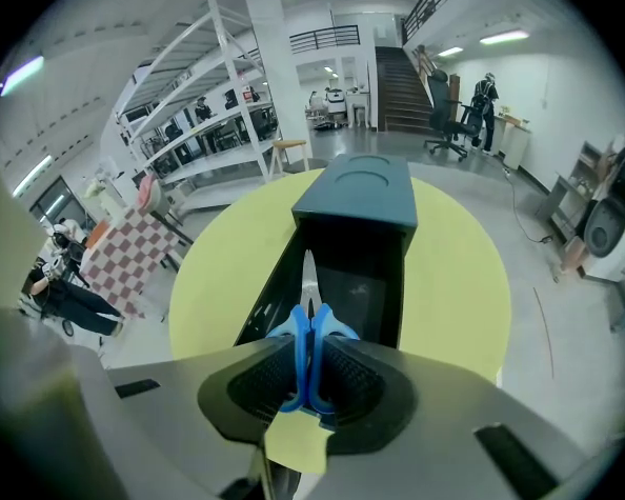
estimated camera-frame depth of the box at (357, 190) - 198 millimeters.
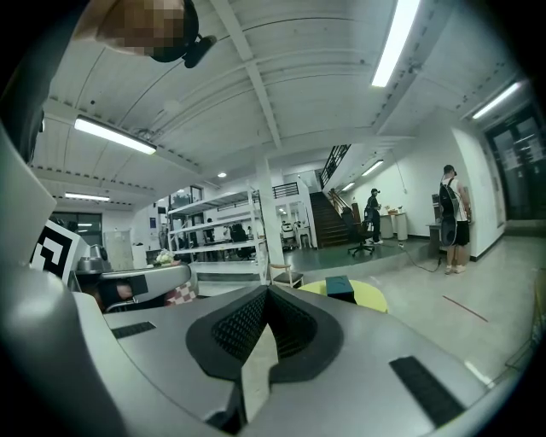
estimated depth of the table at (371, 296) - 559 millimeters.
